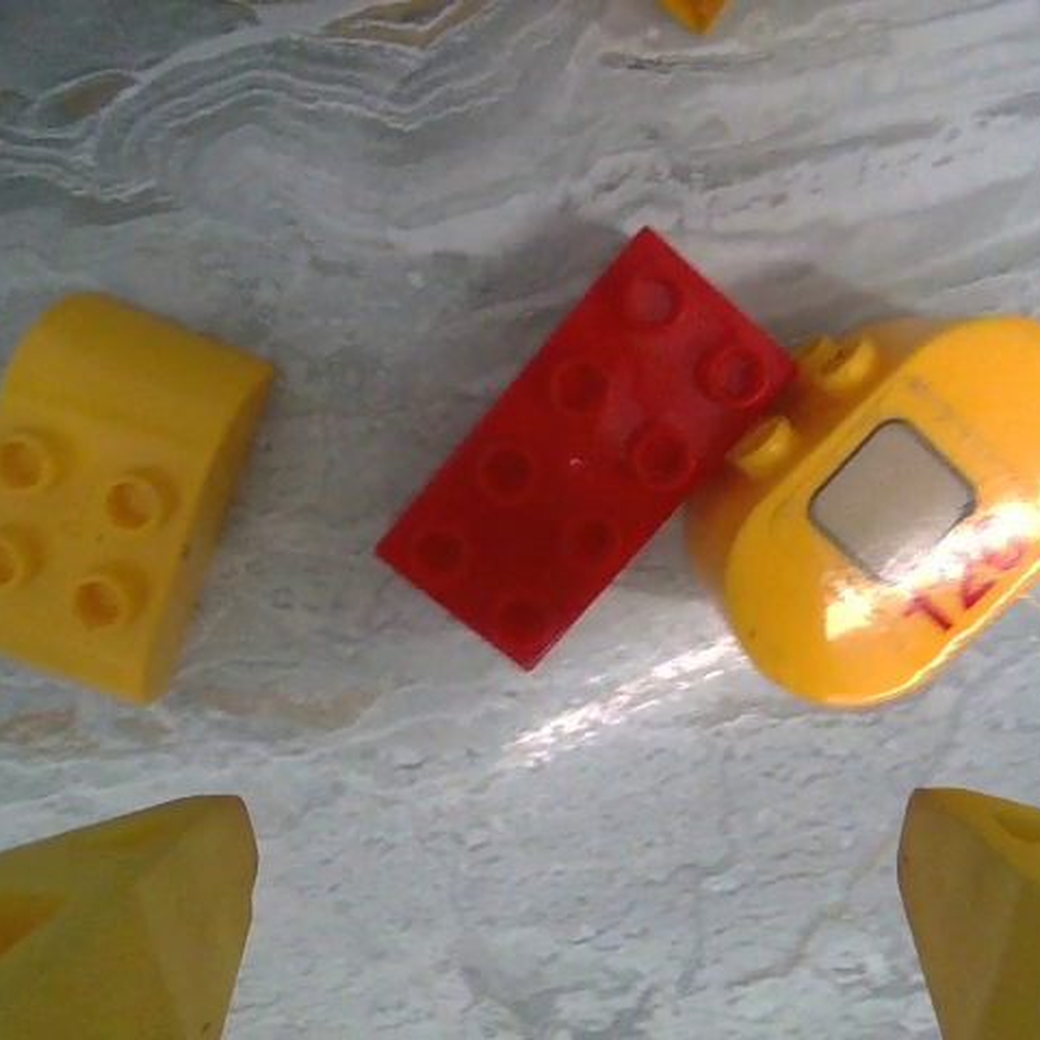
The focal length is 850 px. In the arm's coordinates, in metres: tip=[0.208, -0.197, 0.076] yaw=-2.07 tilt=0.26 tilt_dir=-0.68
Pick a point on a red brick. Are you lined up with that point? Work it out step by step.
Red brick: pixel (590, 445)
Where the gripper would land: (556, 650)
Error right in the picture ≈ 0.006 m
Error up in the picture ≈ 0.040 m
Picture right, in the arm's axes = (cos(yaw), sin(yaw)) = (cos(-2.07), sin(-2.07)) = (-0.479, -0.878)
Picture up, in the arm's axes = (-sin(yaw), cos(yaw)) = (0.878, -0.479)
Move = error right × picture right + error up × picture up = 0.006 × (-0.479, -0.878) + 0.040 × (0.878, -0.479) = (0.032, -0.024) m
New position = tip + move = (0.208, -0.197) + (0.032, -0.024) = (0.240, -0.221) m
Length of the move = √(0.032² + (-0.024)²) = 0.040 m
Lined up (within 0.02 m)? 0.040 ≥ 0.02, so no
